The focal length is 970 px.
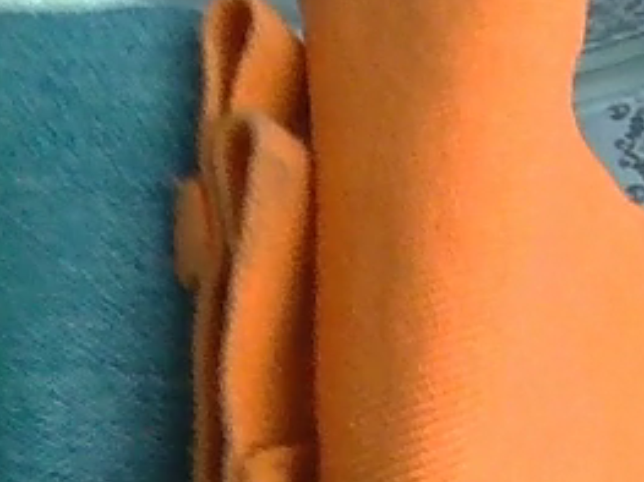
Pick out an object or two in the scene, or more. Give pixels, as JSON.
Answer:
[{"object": "orange trousers", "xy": [535, 414]}]

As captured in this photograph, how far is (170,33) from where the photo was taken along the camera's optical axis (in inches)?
5.17

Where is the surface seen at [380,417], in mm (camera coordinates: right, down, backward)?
(6, 20, -107)

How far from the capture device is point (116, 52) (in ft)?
0.426

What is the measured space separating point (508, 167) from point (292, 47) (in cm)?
3.3

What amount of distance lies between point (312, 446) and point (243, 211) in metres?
0.029

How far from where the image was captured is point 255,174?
0.385 feet

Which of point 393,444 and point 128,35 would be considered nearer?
point 393,444

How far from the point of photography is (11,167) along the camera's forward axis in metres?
0.126

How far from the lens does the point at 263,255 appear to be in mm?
115

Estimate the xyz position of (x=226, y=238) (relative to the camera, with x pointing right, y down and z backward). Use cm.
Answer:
(-1.2, 0.0, -11.8)

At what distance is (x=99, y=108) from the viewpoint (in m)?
0.127

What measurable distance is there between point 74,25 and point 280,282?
0.047 m

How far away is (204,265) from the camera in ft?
0.390

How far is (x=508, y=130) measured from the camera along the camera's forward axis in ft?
0.406
